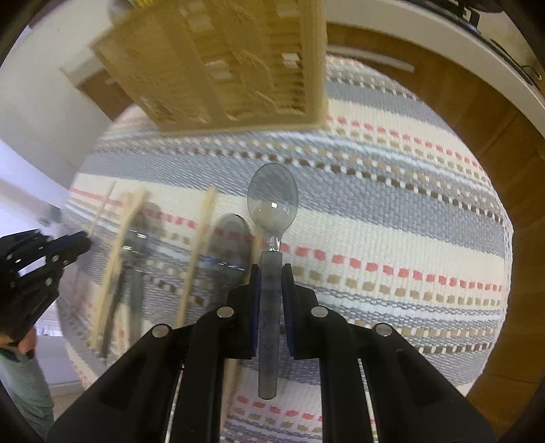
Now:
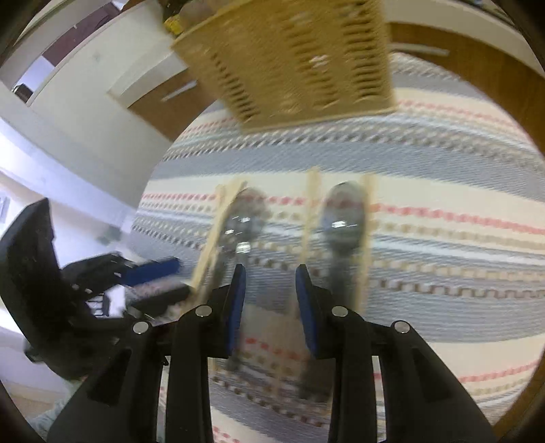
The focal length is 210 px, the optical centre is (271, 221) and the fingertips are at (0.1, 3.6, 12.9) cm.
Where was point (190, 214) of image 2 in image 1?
[101, 218]
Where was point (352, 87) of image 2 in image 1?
[272, 98]
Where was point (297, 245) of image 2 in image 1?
[184, 270]
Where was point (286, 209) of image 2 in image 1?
[179, 230]
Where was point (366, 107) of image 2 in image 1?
[288, 120]
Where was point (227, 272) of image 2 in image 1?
[127, 284]
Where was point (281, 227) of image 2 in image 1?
[172, 248]
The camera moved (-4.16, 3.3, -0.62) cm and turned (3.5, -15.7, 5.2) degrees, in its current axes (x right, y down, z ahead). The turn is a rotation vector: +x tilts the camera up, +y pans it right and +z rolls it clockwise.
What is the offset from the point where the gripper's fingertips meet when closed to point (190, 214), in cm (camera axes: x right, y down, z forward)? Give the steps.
In image 1: (101, 218)
Lens distortion: too large to triangulate
Depth ≈ 23.7 cm
Right of the camera ≈ -9.6 cm
Down from the camera ≈ -0.9 cm
From the fingertips = (right, down, depth) - fingertips = (-9.6, -0.9, 23.7) - (0.1, 3.6, 12.9) = (-9.7, -4.5, 10.8) cm
Between the fingers? no
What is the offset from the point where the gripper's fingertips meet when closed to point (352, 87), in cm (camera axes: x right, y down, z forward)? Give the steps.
In image 1: (272, 98)
Lens distortion: too large to triangulate
Depth ≈ 15.1 cm
Right of the camera ≈ 7.3 cm
Down from the camera ≈ -12.1 cm
From the fingertips = (right, down, depth) - fingertips = (7.3, -12.1, 15.1) - (0.1, 3.6, 12.9) = (7.2, -15.7, 2.2) cm
Between the fingers? no
